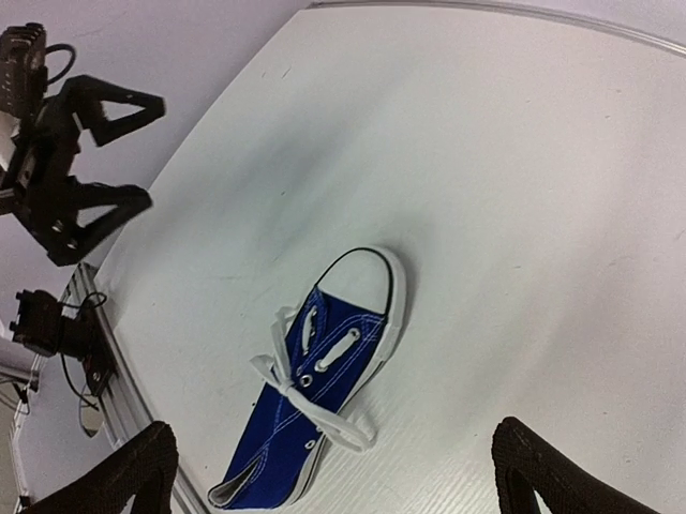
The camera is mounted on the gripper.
Prompt: How far sideways must you move the gripper to be aligned with the shoe at pixel [344, 331] in millimetres? No need to be exact. Digits only. Use signs: + is left.
Response: -5

Prompt: Is the gripper going to be short of the shoe at pixel [344, 331] even after moving 290 mm in the direction it points? Write 1 for yes and 0 for no.
Response: 0

